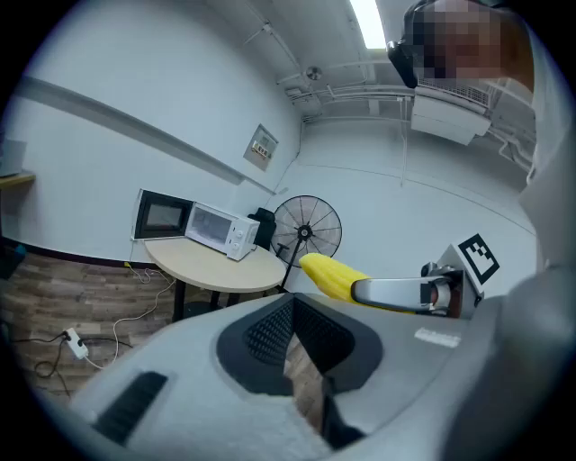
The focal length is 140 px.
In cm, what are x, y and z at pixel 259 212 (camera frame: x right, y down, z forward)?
(-49.0, -25.6, 206.1)

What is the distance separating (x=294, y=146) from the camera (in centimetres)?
223.8

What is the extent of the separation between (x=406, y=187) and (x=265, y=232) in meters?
2.072

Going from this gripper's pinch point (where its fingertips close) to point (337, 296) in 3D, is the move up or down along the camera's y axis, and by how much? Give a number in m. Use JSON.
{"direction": "down", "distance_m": 0.024}

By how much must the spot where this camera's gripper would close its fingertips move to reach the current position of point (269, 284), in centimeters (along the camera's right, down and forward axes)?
(-12.1, 23.9, 55.8)

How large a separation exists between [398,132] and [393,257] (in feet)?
5.954

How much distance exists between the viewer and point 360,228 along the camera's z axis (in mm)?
1598

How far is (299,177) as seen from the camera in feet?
7.149

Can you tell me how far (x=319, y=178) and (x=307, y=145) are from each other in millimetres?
783

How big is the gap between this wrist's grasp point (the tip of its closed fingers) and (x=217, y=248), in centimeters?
83.5

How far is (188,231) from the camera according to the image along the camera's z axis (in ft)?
2.541

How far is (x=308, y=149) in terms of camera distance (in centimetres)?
220.0

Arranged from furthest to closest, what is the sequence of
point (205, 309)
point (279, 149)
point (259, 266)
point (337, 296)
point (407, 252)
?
point (279, 149)
point (407, 252)
point (205, 309)
point (259, 266)
point (337, 296)

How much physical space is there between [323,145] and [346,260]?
6.130 feet

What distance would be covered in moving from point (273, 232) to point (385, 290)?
214.8 centimetres

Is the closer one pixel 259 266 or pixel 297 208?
pixel 259 266

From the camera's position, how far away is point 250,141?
161.3 cm

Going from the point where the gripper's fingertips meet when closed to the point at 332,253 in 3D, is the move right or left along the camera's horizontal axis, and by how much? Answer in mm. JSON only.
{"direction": "right", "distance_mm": 412}

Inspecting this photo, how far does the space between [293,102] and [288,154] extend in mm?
946

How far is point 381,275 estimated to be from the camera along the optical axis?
4.547ft

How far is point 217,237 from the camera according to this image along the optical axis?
92.6 cm

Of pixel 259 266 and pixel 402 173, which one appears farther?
pixel 402 173

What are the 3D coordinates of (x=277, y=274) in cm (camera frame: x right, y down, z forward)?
(-8.9, 29.7, 85.4)

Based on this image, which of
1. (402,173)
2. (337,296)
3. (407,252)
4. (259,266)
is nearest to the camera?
(337,296)

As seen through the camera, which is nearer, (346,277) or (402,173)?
(346,277)

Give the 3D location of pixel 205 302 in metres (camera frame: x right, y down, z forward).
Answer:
(-0.888, 0.773, 1.170)

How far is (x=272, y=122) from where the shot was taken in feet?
5.654
